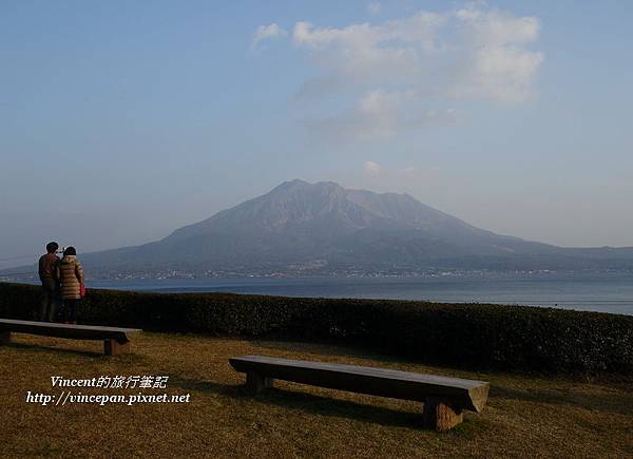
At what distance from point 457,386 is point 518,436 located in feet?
3.35

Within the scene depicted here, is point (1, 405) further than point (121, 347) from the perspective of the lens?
No

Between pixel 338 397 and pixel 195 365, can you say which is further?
pixel 195 365

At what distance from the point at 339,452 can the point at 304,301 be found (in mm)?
7267

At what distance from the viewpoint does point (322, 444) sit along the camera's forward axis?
17.6 feet

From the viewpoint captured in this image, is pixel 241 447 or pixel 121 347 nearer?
pixel 241 447

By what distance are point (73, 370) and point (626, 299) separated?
67380mm

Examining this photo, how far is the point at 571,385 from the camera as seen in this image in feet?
29.4

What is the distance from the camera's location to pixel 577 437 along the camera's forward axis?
6180 millimetres

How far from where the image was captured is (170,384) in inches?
289

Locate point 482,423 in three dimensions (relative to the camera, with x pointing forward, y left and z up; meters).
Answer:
(6.24, -1.77, -2.07)

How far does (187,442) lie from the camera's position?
17.4 feet

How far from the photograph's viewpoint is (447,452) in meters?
5.32

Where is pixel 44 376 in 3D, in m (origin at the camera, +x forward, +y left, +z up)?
(7.52, 3.49, -1.88)

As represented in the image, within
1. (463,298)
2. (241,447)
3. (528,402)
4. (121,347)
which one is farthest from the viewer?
(463,298)

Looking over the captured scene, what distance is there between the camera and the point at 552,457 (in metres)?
5.40

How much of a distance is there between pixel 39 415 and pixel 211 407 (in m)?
1.73

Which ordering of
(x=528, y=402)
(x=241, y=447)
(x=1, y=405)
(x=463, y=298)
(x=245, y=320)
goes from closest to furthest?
(x=241, y=447)
(x=1, y=405)
(x=528, y=402)
(x=245, y=320)
(x=463, y=298)

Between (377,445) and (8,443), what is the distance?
10.6 feet

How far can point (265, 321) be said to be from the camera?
1241 cm

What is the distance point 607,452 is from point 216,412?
396cm

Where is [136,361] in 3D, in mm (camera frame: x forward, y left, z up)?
(8672, 2667, -1955)

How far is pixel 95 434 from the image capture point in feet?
17.7
